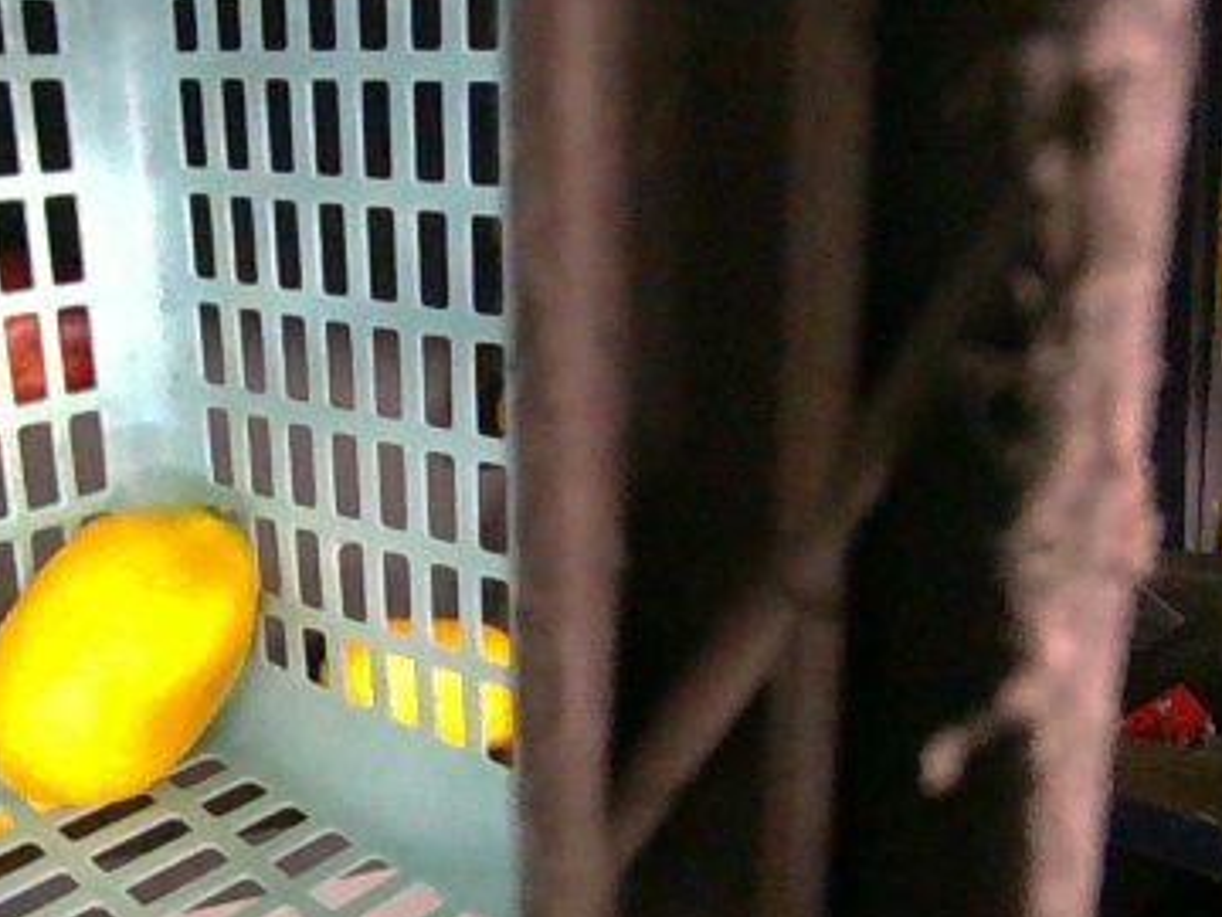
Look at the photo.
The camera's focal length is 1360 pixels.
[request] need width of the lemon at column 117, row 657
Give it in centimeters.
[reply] The lemon at column 117, row 657 is approximately 5.5 cm in width.
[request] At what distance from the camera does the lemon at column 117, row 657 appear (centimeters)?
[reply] The lemon at column 117, row 657 appears at a camera distance of 31.8 cm.
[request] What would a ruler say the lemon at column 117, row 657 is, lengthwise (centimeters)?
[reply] Physically, the lemon at column 117, row 657 is about 8.1 cm in length.
